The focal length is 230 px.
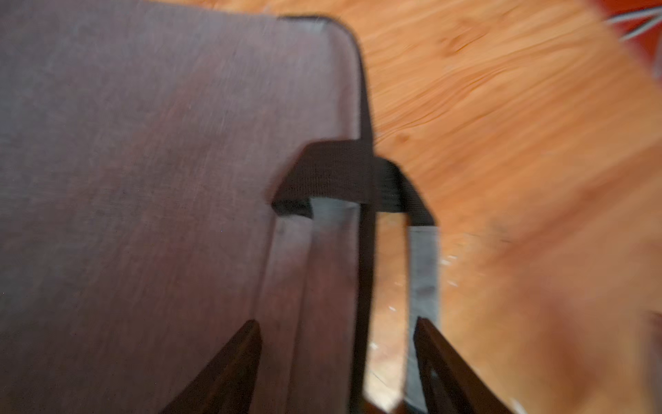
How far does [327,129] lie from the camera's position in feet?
0.481

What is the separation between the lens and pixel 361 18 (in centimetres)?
20.9

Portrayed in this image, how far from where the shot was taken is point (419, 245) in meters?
0.163

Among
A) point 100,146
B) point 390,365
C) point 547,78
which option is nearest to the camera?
point 100,146

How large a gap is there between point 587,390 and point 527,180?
0.136m

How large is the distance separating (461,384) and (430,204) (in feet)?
0.404

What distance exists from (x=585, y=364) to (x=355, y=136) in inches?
8.25

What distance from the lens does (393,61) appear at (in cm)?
20.0

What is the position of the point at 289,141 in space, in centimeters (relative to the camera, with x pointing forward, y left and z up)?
(13.7, 2.6, 3.3)

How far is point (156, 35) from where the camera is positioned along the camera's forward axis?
0.151m

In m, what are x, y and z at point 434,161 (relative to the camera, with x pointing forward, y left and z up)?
(0.181, -0.078, 0.029)

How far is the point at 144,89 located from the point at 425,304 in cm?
21.7

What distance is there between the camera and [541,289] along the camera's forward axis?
164 millimetres

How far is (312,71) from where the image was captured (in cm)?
15.8

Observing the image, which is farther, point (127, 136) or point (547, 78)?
point (547, 78)

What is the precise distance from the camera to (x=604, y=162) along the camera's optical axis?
193 millimetres

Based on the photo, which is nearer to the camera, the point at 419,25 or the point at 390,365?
the point at 390,365

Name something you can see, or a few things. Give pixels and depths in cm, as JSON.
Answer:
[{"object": "handle", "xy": [424, 268], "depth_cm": 16.0}]
